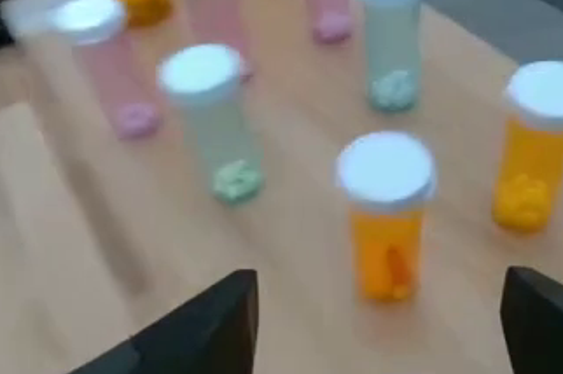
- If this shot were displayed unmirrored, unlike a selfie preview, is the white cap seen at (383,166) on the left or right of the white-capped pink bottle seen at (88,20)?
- right
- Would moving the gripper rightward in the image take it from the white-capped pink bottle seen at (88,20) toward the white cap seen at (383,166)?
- yes
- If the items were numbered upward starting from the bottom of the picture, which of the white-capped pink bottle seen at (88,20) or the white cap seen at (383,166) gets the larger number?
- the white-capped pink bottle
